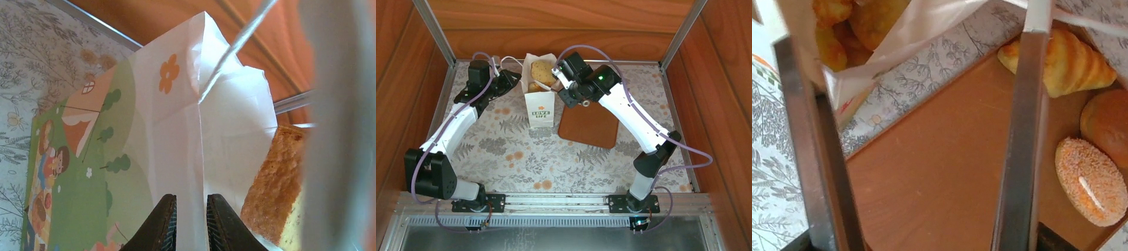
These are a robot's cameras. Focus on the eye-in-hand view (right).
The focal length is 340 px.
Query: does the gripper need to shift left to line up with the sugared oval roll near (1090, 181)
Reply YES or NO.
Result: NO
Query: Does the round roll near (1120, 127) appear on the left or right relative to the tool tip?
Result: right
Query: What's the forward offset of the croissant near (1063, 61) from the fingertips along the tool axis? Measure in meters.
Result: about 0.293 m
Query: Where does the croissant near (1063, 61) sit laterally compared with the fingertips? Measure in meters.
Result: right 0.158 m
